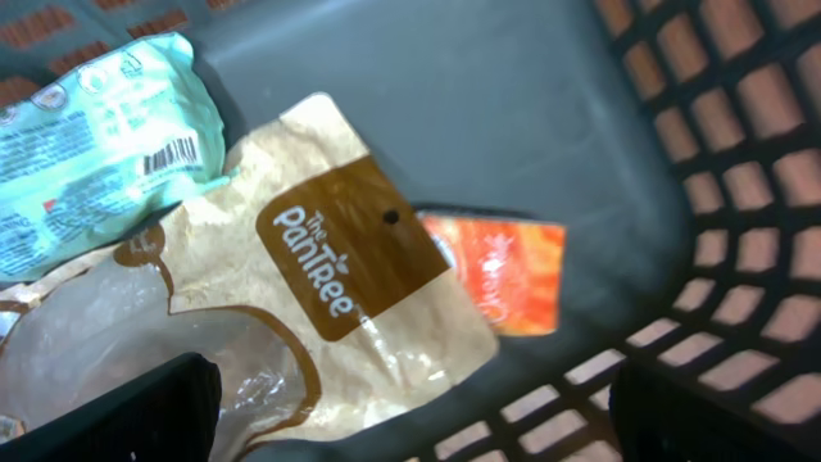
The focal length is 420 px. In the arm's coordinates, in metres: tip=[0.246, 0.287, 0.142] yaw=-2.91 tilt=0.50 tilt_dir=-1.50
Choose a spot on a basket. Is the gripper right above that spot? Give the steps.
Basket: at (608, 116)
Going straight down, the gripper lands at: (393, 318)
Gap right in the image: about 0.118 m
Gap up in the image: about 0.104 m
Image right, in the arm's axes = (cos(yaw), sin(yaw)) = (cos(-2.91), sin(-2.91)) = (-0.973, -0.230)
Image up, in the arm's axes = (-sin(yaw), cos(yaw)) = (0.230, -0.973)
Move = gap right * image right + gap up * image up = 0.118 * (-0.973, -0.230) + 0.104 * (0.230, -0.973) = (-0.091, -0.128) m
Goal = tip + move = (0.246, 0.287) + (-0.091, -0.128) = (0.155, 0.159) m
Length of the move = sqrt((-0.091)^2 + (-0.128)^2) = 0.157 m
Lined up (within 0.02 m)? 0.157 >= 0.02, so no
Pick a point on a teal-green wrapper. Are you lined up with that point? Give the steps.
Teal-green wrapper: at (112, 143)
Going straight down, the gripper lands at: (393, 318)
Gap right in the image: about -0.124 m
Gap up in the image: about 0.075 m
Image right, in the arm's axes = (cos(yaw), sin(yaw)) = (cos(-2.91), sin(-2.91)) = (-0.973, -0.230)
Image up, in the arm's axes = (-sin(yaw), cos(yaw)) = (0.230, -0.973)
Move = gap right * image right + gap up * image up = -0.124 * (-0.973, -0.230) + 0.075 * (0.230, -0.973) = (0.138, -0.044) m
Goal = tip + move = (0.246, 0.287) + (0.138, -0.044) = (0.384, 0.243) m
Length of the move = sqrt(0.138^2 + (-0.044)^2) = 0.145 m
Lined up (within 0.02 m)? 0.145 >= 0.02, so no
